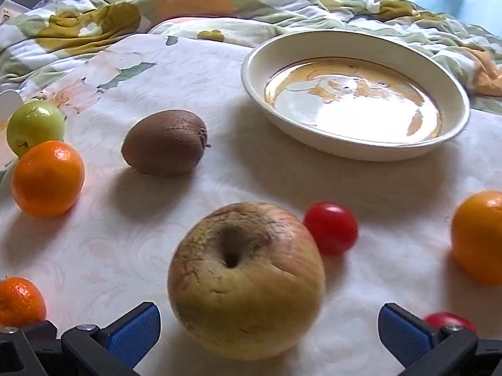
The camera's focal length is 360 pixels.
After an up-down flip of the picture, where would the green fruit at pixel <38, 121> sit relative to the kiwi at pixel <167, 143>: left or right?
left
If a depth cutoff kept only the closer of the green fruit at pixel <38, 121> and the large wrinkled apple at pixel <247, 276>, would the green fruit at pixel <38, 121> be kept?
no
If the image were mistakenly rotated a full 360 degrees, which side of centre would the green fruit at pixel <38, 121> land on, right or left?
left
